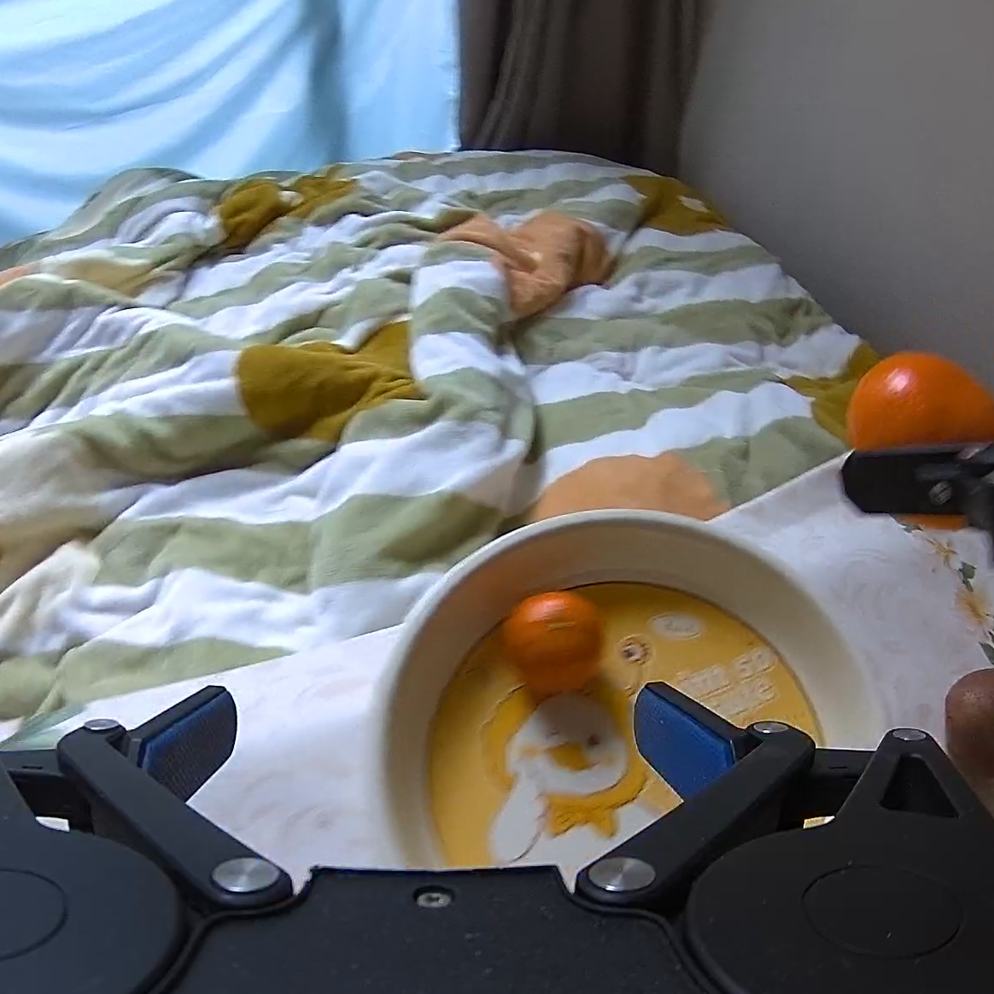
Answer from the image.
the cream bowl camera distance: 0.25 m
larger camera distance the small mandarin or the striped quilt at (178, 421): the striped quilt
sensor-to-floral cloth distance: 0.23 m
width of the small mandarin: 0.04 m
